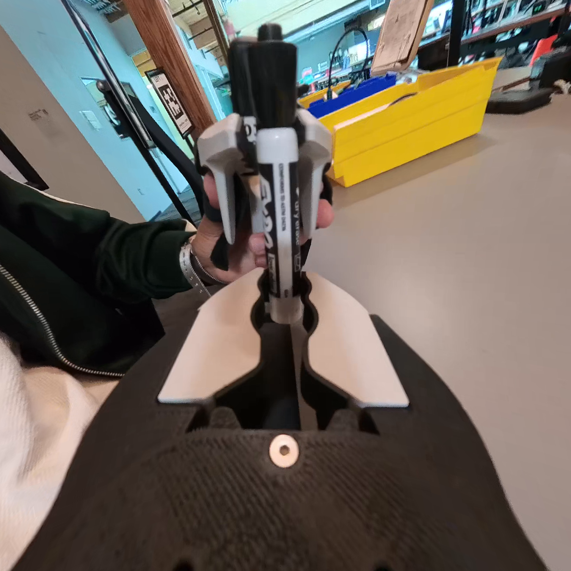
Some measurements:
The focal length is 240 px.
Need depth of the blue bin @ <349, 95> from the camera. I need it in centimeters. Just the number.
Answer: 71.3
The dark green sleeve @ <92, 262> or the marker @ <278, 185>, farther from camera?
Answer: dark green sleeve
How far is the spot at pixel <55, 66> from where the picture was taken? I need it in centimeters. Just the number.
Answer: 302.2
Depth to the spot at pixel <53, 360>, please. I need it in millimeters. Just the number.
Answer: 236
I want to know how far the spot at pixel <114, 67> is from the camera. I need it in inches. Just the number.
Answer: 165.5
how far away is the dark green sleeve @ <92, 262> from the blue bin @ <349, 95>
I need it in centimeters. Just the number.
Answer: 79.9
